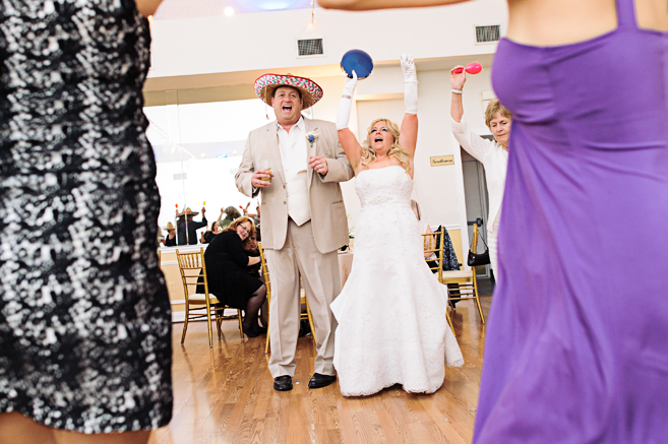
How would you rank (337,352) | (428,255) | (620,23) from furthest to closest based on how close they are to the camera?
(428,255)
(337,352)
(620,23)

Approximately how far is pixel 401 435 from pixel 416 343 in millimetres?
686

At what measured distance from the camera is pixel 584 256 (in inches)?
27.6

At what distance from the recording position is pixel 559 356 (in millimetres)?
705

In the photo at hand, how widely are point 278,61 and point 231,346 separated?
376 centimetres

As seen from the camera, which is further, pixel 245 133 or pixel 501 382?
pixel 245 133

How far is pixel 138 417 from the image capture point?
750 mm

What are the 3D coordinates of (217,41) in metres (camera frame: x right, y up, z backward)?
(-1.46, 2.25, -7.33)

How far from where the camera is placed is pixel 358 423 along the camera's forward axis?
2772 mm

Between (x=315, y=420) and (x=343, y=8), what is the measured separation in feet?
7.86

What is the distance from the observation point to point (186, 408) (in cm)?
329

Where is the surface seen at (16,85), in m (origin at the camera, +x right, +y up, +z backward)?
(-0.39, 0.17, -0.71)

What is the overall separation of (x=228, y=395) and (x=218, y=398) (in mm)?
72

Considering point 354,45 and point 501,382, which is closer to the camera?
point 501,382

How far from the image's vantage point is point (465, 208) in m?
8.04

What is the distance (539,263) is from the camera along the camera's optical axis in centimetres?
75

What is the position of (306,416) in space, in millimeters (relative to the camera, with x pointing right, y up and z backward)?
(-138, -957, -2957)

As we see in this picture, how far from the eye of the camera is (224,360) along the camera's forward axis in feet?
15.3

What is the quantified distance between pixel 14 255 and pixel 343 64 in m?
2.98

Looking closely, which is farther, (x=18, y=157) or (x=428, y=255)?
(x=428, y=255)

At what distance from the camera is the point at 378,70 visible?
780cm

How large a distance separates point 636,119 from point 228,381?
140 inches

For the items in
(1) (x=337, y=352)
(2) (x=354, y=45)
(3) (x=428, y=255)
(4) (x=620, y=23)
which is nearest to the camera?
(4) (x=620, y=23)
